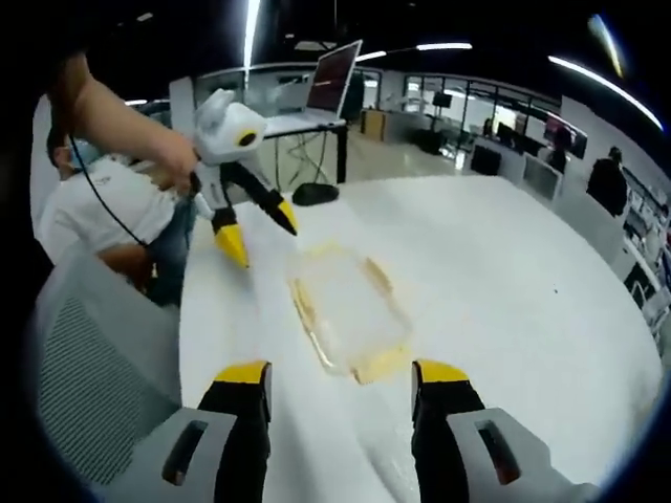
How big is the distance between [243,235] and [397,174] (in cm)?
276.2

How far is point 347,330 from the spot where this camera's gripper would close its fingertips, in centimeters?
11.4

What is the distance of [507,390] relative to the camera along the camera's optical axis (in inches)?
6.56

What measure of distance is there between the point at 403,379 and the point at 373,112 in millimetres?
4883

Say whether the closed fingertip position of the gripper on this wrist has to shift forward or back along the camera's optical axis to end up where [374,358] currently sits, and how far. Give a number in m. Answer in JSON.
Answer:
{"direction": "forward", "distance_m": 0.085}

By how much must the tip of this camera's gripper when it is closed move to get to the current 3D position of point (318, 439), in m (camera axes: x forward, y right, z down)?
(0.020, -0.030, 0.106)

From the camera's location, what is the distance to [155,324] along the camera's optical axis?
0.208 metres

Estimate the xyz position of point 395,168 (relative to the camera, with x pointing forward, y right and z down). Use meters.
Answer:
(2.930, 0.813, -1.289)

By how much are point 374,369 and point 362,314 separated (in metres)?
0.070

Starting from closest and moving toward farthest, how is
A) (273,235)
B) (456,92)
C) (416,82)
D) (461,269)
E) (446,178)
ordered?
1. (461,269)
2. (273,235)
3. (446,178)
4. (456,92)
5. (416,82)

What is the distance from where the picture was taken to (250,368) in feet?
0.297

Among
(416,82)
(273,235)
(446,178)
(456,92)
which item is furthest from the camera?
(416,82)

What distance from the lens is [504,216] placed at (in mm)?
488

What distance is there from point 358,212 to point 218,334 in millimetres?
334

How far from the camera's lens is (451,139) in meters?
3.824

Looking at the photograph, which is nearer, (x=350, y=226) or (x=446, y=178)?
(x=350, y=226)

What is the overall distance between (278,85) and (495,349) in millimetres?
5563

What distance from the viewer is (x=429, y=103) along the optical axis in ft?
12.260

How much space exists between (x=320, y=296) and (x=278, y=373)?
111 millimetres

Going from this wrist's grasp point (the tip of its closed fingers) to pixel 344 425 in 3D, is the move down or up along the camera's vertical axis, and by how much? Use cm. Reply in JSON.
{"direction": "down", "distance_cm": 9.7}

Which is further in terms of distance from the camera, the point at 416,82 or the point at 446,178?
the point at 416,82

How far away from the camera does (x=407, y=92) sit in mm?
3861

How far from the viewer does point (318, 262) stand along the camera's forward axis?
1.056 feet

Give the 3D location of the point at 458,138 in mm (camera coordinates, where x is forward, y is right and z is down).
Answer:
(3751, 2559, -2552)

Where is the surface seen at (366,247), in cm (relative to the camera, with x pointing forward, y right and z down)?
(35.1, 4.3, -1.6)

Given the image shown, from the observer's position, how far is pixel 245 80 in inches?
136.80

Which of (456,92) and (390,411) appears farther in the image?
(456,92)
